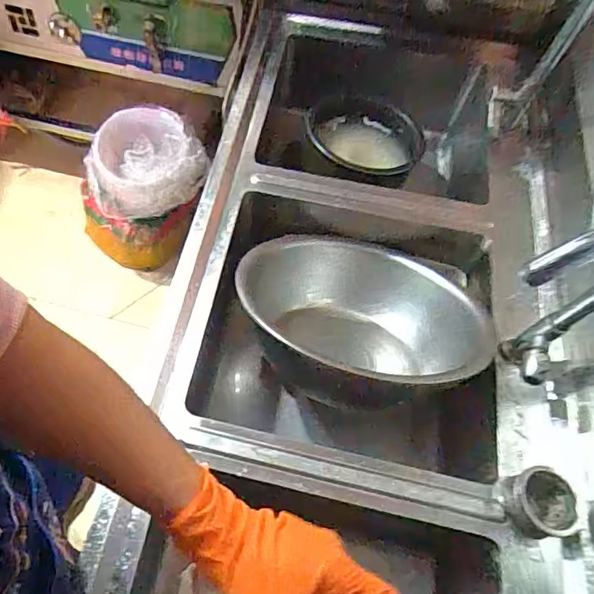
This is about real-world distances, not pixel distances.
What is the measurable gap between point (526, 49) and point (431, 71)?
18.8 centimetres

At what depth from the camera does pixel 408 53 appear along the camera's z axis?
121.5cm

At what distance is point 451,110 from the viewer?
127.7 centimetres

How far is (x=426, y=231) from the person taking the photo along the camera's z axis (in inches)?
36.54

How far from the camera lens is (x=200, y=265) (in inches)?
32.59

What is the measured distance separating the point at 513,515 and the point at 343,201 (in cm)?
52.8

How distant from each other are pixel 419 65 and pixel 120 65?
0.814 metres

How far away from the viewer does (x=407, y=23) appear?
3.804 ft

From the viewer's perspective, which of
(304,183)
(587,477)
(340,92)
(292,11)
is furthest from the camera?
(340,92)

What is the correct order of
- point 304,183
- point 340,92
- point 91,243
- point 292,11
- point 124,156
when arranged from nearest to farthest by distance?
point 304,183
point 292,11
point 340,92
point 124,156
point 91,243

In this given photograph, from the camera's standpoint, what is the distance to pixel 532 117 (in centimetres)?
103.1

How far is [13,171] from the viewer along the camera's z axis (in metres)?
1.949

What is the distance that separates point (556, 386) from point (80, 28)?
4.529 feet

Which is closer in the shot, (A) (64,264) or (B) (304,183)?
(B) (304,183)

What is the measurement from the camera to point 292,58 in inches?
49.84

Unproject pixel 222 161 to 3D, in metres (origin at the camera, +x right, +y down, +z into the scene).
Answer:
(-0.142, -0.248, 0.943)

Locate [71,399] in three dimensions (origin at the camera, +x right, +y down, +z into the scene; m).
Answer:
(-0.155, 0.069, 0.335)

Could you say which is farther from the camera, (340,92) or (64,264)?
(64,264)

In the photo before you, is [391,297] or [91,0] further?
[91,0]

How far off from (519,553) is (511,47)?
96.8cm

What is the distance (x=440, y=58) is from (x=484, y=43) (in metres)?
0.090

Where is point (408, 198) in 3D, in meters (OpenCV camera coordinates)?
(0.184, -0.170, 0.933)

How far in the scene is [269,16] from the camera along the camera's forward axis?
1.205 m
